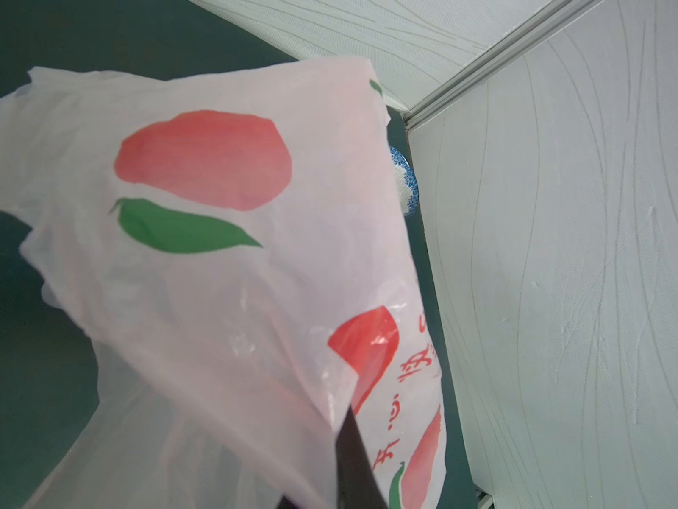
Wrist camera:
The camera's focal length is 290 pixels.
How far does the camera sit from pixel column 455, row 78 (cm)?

It's about 55.3 cm away.

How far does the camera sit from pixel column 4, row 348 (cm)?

It's about 20.5 cm away.

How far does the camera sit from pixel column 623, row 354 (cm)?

It's about 39.4 cm away.

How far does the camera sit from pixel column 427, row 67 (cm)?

It's about 53.8 cm away.

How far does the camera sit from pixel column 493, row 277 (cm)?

It's about 51.3 cm away.

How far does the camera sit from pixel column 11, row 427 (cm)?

It's about 20.1 cm away.

